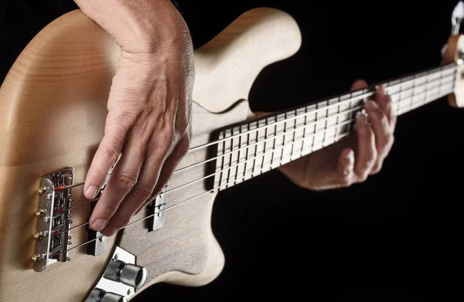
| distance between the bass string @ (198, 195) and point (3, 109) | 31.8 centimeters |
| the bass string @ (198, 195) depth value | 107.9 centimeters |
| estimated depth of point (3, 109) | 85.7 centimeters |
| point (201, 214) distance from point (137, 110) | 25.9 centimeters |
